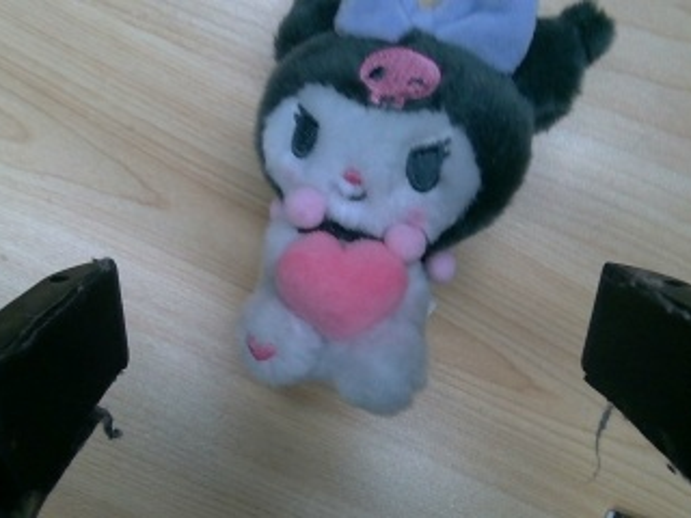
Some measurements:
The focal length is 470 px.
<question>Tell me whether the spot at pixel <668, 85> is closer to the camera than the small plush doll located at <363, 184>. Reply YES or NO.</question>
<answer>NO</answer>
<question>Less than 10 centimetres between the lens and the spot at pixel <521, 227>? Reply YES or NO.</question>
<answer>NO</answer>
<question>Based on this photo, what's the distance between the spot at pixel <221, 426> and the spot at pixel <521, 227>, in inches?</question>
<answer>4.9</answer>
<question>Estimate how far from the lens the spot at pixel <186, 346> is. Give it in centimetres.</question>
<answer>15.5</answer>
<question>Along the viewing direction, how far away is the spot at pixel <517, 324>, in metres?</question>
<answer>0.167</answer>
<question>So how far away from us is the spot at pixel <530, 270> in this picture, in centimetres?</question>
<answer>16.6</answer>
